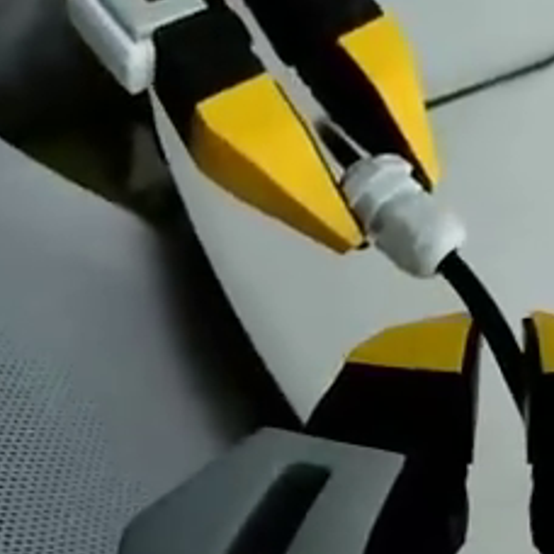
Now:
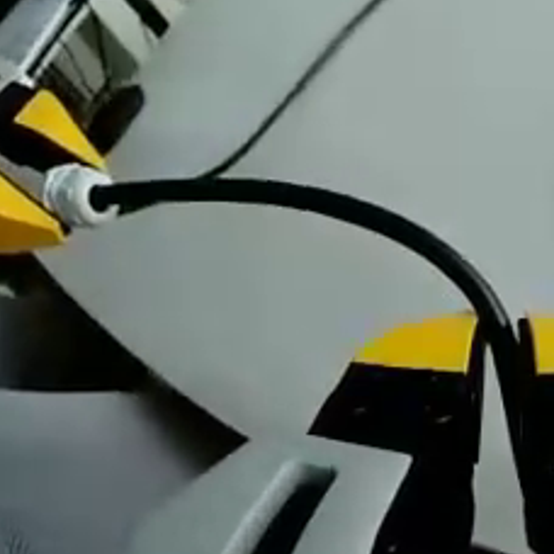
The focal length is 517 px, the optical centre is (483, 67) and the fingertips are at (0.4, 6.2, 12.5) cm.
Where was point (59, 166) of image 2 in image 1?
[392, 161]
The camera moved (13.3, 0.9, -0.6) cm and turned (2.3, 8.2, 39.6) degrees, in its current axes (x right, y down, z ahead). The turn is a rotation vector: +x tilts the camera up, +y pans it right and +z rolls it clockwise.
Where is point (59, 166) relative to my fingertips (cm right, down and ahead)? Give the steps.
In image 1: (392, 161)
Lens distortion: too large to triangulate
Estimated depth ≈ 14.0 cm
Right of the camera ≈ -15.6 cm
Down from the camera ≈ 3.7 cm
From the fingertips = (right, down, depth) - fingertips = (-15.6, 3.7, 14.0) - (0.4, 6.2, 12.5) = (-16.0, -2.5, 1.5) cm
Would the fingertips close on that exact spot? no
